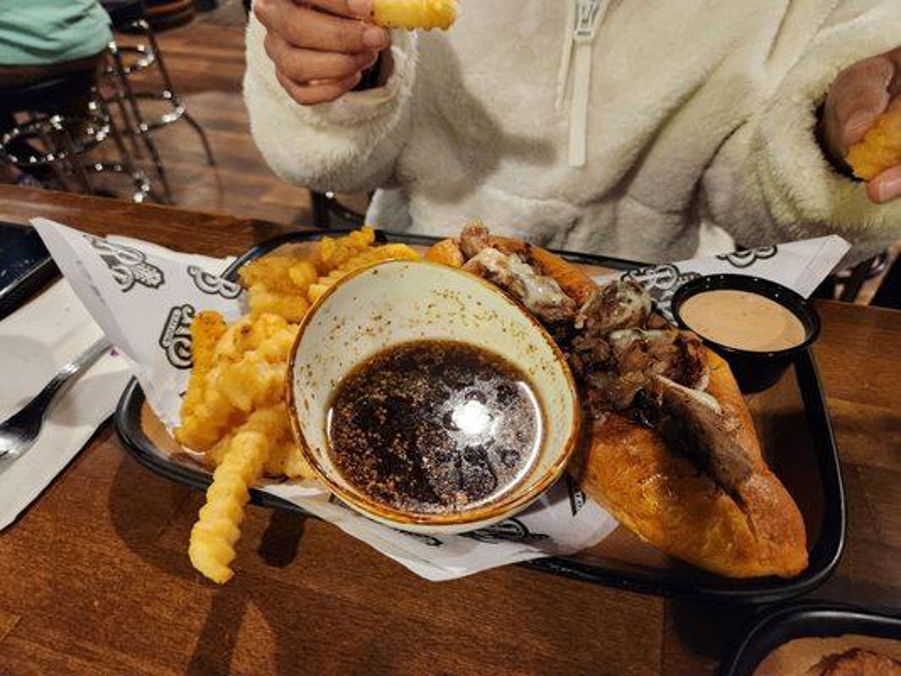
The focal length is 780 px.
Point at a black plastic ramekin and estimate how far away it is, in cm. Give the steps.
Location: (746, 359)
Edge pixels: (693, 279), (791, 360)
Span in the image = √((791 - 693)² + (360 - 279)²) = 127 px
Real span ≈ 6.1 cm
Depth = focal length × real span / span in the image = 780 × 6.1 / 127 = 37.5 cm
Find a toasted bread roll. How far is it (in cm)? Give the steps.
Location: (670, 474)
Edge pixels: (453, 240), (778, 575)
Span in the image = √((778 - 453)² + (575 - 240)²) = 467 px
Real span ≈ 18.6 cm
Depth = focal length × real span / span in the image = 780 × 18.6 / 467 = 31.1 cm
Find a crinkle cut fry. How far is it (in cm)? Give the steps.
Location: (227, 506)
Edge pixels: (205, 575), (252, 431)
Span in the image = √((252 - 205)² + (575 - 431)²) = 151 px
Real span ≈ 5.7 cm
Depth = focal length × real span / span in the image = 780 × 5.7 / 151 = 29.4 cm
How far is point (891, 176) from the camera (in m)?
0.345
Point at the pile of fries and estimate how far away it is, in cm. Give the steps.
Location: (257, 384)
Edge pixels: (190, 556), (325, 239)
Span in the image = √((325 - 190)² + (556 - 239)²) = 345 px
Real span ≈ 14.8 cm
Depth = focal length × real span / span in the image = 780 × 14.8 / 345 = 33.5 cm
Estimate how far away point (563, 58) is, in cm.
46.9
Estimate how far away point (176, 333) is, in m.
0.375
